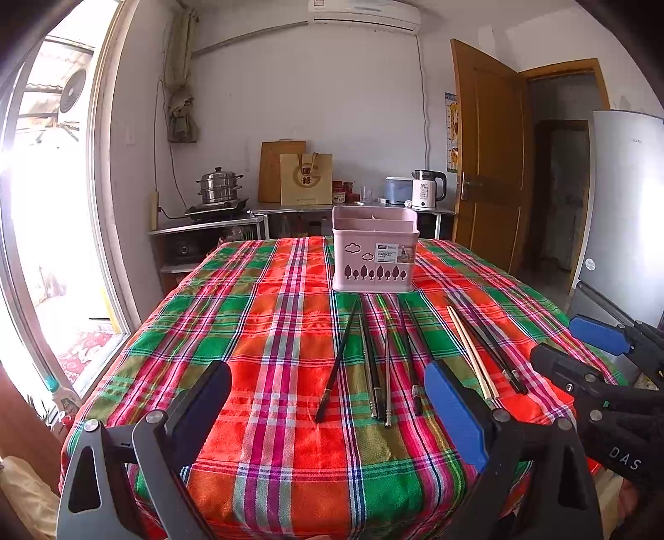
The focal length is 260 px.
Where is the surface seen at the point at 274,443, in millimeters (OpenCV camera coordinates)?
(-45, 127, 184)

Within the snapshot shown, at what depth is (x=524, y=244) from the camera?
1.599m

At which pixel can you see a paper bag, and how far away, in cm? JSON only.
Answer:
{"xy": [306, 179], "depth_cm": 140.5}

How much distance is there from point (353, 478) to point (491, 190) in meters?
1.778

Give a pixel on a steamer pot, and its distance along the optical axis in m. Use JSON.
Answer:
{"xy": [218, 187], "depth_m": 1.327}

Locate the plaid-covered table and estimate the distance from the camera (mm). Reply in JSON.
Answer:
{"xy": [249, 332], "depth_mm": 333}

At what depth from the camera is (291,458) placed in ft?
0.562

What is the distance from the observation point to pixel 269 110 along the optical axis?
141.9cm

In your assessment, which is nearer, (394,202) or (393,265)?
(393,265)

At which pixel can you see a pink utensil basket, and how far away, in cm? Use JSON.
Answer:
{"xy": [374, 254], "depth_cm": 42.1}

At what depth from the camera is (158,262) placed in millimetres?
1336

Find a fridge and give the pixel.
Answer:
(623, 216)

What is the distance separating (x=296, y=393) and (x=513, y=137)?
79.57 inches

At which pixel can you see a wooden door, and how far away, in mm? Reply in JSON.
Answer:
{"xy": [486, 187], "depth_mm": 1326}

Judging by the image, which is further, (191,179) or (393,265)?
(191,179)

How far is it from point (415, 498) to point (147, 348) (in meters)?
0.355

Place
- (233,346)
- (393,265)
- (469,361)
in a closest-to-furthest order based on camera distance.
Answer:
(469,361) → (233,346) → (393,265)

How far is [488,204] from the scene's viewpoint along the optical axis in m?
1.383

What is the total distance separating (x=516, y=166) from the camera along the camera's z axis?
129.4 centimetres

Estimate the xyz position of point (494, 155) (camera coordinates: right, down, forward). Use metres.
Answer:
(1.080, -0.888, 1.235)

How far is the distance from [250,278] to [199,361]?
0.247 m

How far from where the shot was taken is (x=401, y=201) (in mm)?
1546

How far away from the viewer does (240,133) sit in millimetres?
1467
